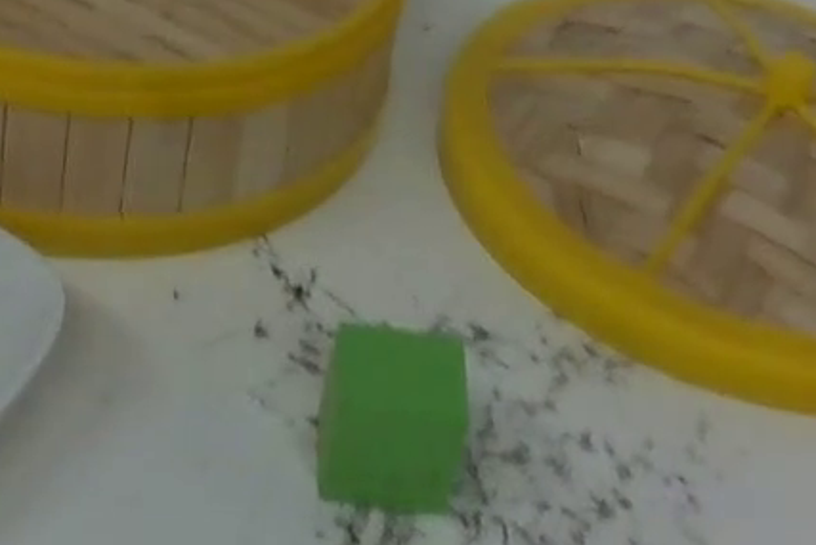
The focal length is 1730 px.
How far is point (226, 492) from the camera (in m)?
0.465
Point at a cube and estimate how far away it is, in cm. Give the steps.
Pixel: (392, 387)
Edges: (381, 508), (407, 330)
Apparent size = √((407 - 381)² + (508 - 330)²) = 180 px
True size ≈ 4.8 cm
Depth = focal length · true size / apparent size = 1730 · 4.8 / 180 = 46.1 cm
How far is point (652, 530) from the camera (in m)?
0.479
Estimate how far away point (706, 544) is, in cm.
47.8
